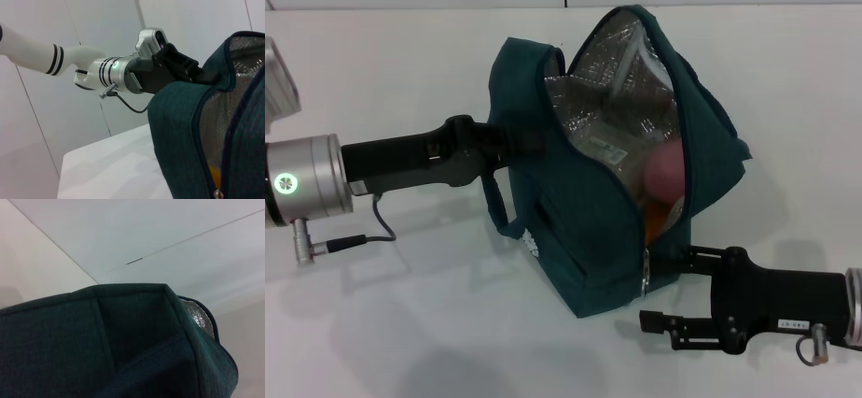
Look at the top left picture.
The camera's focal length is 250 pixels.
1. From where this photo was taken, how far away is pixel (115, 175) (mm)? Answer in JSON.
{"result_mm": 532}
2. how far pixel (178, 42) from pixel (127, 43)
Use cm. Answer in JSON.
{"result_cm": 41.2}
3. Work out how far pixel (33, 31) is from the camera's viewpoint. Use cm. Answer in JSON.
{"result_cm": 130.7}
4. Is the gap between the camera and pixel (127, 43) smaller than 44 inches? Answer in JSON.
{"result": false}
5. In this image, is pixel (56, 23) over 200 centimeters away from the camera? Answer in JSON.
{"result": false}
